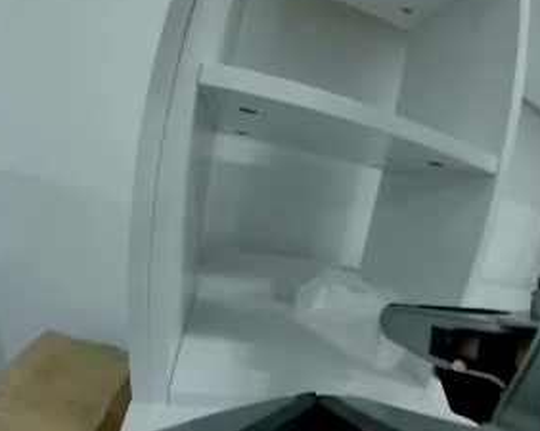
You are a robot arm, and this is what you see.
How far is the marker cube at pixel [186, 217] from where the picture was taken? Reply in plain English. I can't spot any marker cube.
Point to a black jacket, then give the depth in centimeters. I'd need a view that shows the black jacket, and this one doesn't.
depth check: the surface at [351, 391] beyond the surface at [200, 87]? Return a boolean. True
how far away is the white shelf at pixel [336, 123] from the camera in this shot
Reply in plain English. The white shelf at pixel [336, 123] sits about 21.4 cm away.
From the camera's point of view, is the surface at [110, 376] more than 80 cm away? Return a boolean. False
